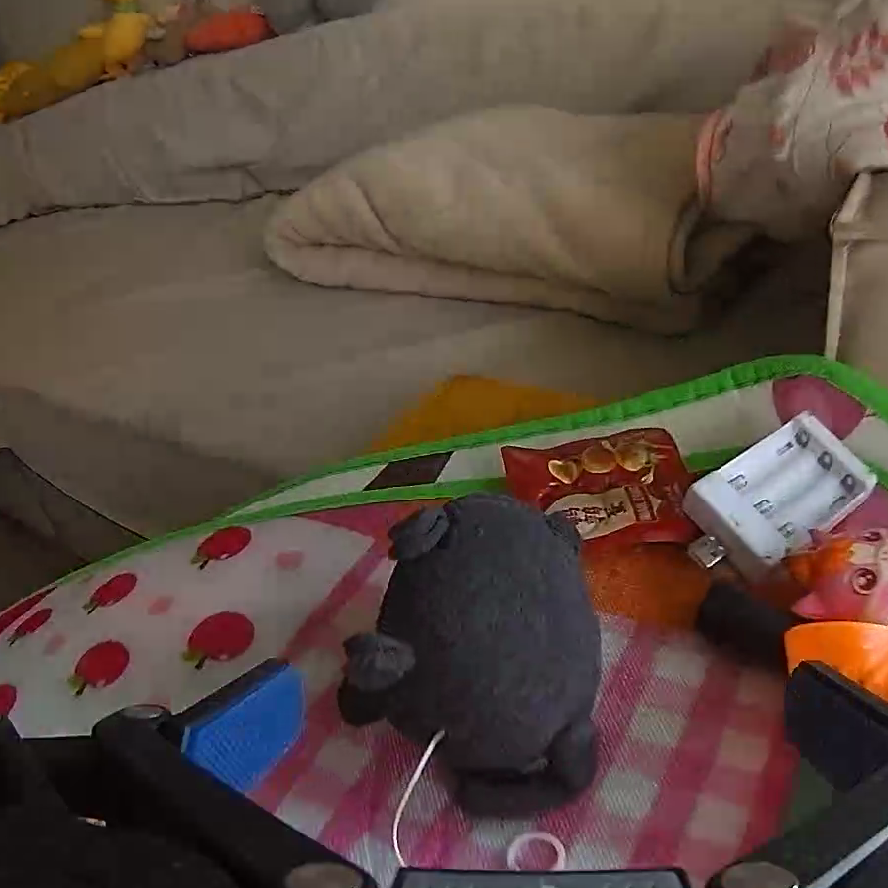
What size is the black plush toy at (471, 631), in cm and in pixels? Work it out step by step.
Actual span ≈ 9.8 cm
Edge pixels: (463, 807), (478, 494)
Span in the image = √((478 - 463)² + (807 - 494)²) = 313 px
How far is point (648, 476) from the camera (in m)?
0.312
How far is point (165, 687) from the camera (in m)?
0.254
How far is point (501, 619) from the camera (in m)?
0.200
